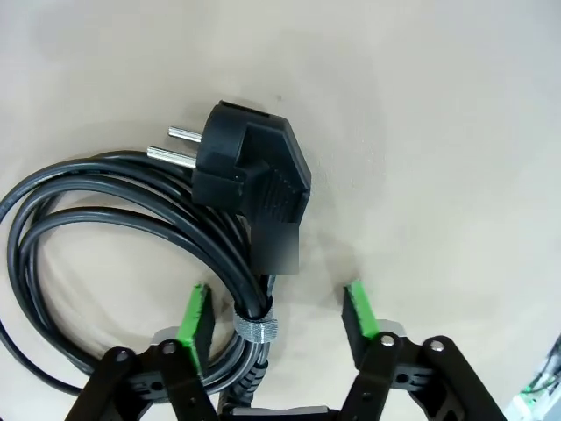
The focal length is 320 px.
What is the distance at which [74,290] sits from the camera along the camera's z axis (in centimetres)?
14.3

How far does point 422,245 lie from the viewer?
14.4 cm

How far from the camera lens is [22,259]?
0.12m

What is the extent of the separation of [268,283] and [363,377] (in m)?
0.06

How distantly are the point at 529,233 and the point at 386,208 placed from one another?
10.3 centimetres

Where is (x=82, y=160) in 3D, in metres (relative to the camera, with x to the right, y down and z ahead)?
(-0.080, -0.023, 0.110)

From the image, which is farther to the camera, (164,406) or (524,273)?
(164,406)

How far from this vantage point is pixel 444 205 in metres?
0.14

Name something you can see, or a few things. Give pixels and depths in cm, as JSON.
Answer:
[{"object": "plug-ended coil", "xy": [106, 202], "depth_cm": 12.6}]

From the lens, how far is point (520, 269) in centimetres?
15.8

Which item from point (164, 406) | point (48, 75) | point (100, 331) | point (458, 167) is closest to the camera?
point (48, 75)

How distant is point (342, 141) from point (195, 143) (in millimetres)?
58

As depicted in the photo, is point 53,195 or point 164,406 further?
point 164,406

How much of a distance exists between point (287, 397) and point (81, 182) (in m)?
0.17

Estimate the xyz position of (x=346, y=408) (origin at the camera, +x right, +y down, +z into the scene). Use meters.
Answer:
(0.018, 0.051, 0.073)

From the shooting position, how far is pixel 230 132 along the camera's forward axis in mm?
91

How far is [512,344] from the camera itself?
0.19m

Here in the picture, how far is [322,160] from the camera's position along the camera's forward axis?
126 millimetres
